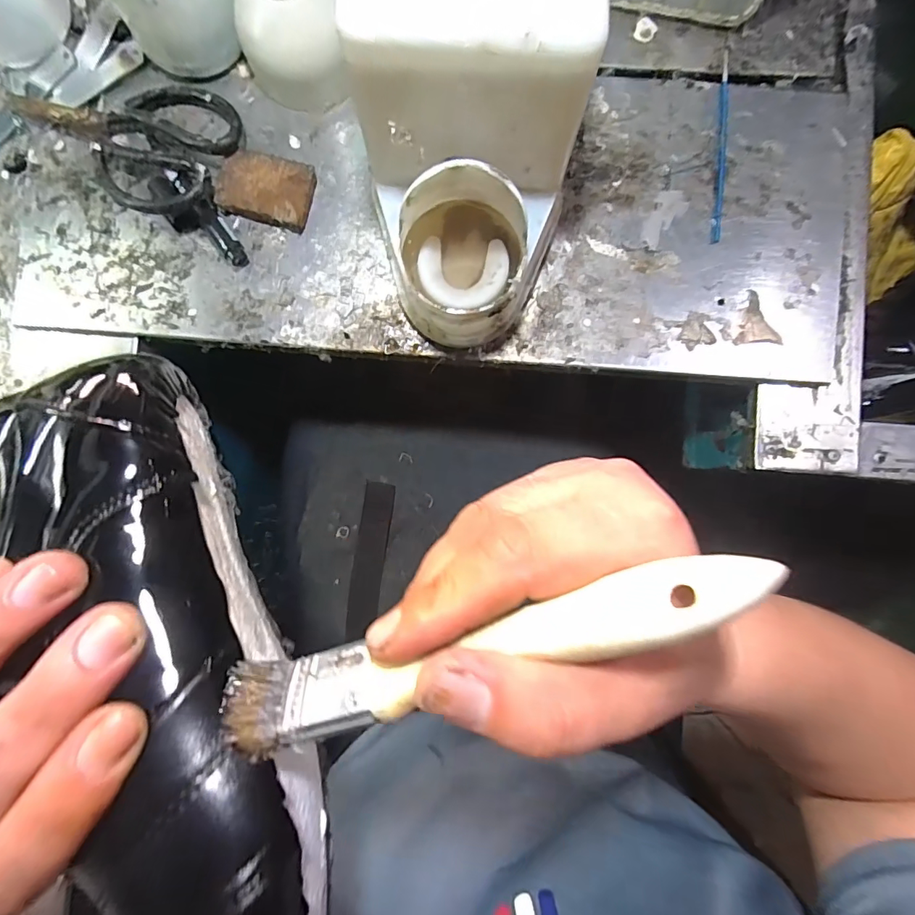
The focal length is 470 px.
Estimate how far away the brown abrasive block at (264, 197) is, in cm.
36.5
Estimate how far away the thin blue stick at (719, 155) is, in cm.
37.2
